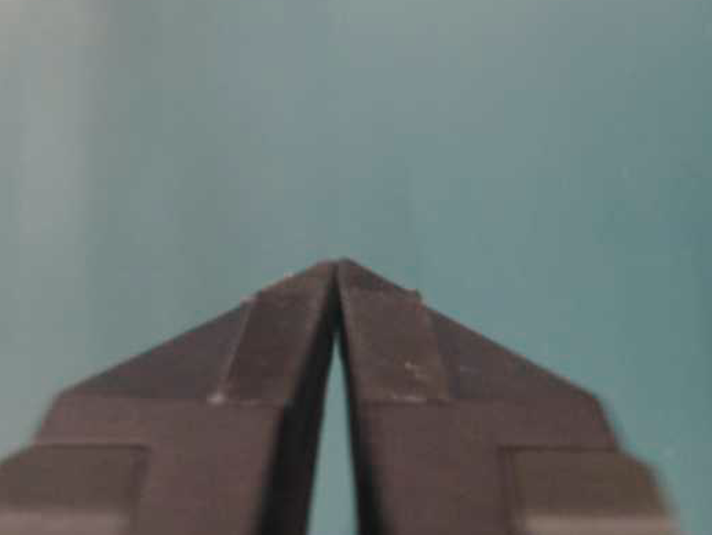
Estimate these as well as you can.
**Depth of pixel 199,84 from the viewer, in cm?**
about 33.3 centimetres

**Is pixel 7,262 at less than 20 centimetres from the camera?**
no

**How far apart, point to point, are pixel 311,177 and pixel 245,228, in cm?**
about 3.0 centimetres

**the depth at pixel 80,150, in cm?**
about 32.7 centimetres

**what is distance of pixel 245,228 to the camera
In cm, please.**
about 31.8 centimetres

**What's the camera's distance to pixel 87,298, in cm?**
about 31.3 centimetres

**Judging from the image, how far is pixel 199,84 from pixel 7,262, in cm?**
about 9.5 centimetres

